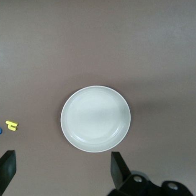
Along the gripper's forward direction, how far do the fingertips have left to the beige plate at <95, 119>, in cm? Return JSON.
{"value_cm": 30.9}
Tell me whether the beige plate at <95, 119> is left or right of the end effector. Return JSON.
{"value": "right"}
